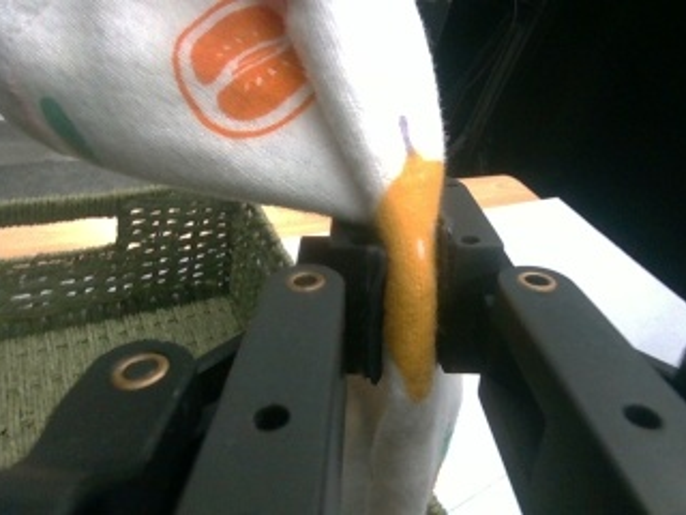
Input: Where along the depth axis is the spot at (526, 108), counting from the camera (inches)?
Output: 58.6in.
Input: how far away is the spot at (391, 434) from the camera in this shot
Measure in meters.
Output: The depth is 0.099m.
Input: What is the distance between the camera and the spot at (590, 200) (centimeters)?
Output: The spot at (590, 200) sits about 135.8cm away.
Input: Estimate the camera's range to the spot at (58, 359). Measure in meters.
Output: I'd estimate 0.328m.
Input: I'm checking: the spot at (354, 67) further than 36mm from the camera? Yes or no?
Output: Yes
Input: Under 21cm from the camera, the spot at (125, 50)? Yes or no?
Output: Yes
